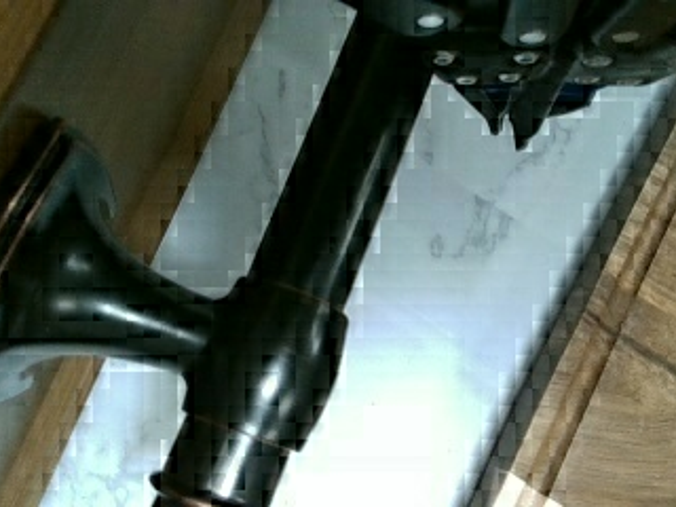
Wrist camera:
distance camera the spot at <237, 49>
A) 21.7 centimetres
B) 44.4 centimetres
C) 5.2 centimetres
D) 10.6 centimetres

A) 21.7 centimetres

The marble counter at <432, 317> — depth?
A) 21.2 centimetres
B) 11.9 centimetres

A) 21.2 centimetres

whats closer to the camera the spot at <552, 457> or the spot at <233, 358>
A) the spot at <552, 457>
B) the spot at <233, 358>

B) the spot at <233, 358>

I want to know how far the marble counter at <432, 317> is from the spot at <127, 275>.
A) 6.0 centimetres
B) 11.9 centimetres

B) 11.9 centimetres

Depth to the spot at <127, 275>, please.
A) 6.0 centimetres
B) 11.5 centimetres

B) 11.5 centimetres

